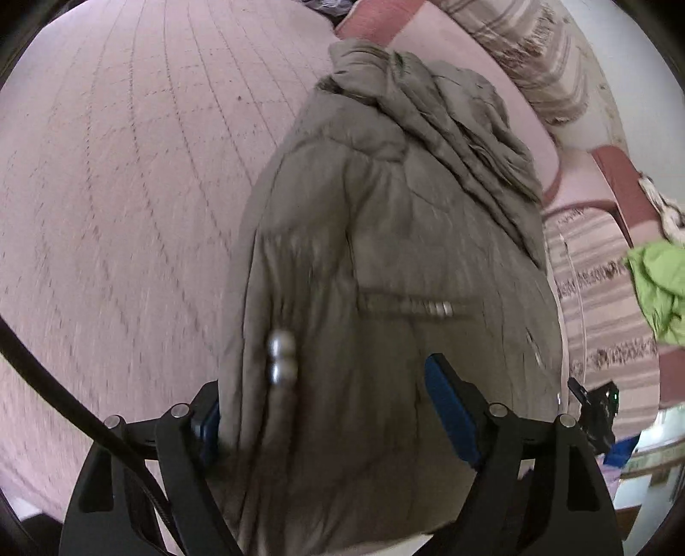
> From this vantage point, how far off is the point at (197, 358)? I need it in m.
0.114 meters
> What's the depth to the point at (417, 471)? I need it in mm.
127 millimeters
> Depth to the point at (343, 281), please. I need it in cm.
14.2 centimeters
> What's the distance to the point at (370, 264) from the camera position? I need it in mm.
157 millimeters
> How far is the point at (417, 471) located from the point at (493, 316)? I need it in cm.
17.1 centimeters
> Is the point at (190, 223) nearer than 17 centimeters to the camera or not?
yes
